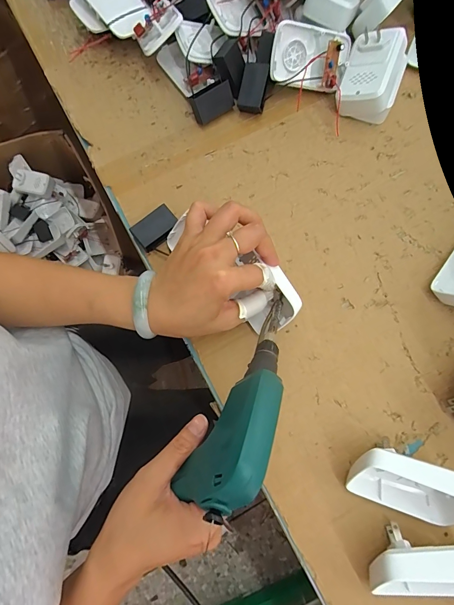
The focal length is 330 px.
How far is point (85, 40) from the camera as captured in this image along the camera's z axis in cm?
43.3

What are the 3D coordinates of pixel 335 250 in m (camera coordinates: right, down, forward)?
(0.121, -0.058, 0.372)

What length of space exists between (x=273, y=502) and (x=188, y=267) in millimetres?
235

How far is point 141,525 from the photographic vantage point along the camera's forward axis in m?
0.24

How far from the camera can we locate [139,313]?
0.29 m

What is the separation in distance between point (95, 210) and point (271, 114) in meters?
0.66

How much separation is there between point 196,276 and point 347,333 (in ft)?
0.60

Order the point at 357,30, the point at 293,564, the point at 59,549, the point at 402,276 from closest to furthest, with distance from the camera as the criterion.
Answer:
1. the point at 59,549
2. the point at 402,276
3. the point at 357,30
4. the point at 293,564

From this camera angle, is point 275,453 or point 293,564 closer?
point 275,453

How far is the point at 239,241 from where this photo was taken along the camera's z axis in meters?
0.27

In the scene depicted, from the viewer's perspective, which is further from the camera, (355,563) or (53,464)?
(355,563)

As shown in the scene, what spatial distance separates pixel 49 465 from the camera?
249 mm

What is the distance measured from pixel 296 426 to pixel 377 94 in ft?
1.20

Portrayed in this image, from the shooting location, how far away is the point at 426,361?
1.134 feet

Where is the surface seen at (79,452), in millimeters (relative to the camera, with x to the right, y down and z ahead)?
(-137, 140, 311)

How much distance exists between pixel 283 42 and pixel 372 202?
20.6cm

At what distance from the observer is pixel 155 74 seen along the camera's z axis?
427mm

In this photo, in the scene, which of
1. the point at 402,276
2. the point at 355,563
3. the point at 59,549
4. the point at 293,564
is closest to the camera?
the point at 59,549

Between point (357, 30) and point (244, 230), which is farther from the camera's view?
point (357, 30)

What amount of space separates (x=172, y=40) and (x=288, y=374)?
16.75 inches

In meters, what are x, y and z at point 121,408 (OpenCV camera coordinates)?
(-0.140, 0.140, 0.440)

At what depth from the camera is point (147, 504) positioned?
0.24m

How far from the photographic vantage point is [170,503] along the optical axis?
0.25 meters
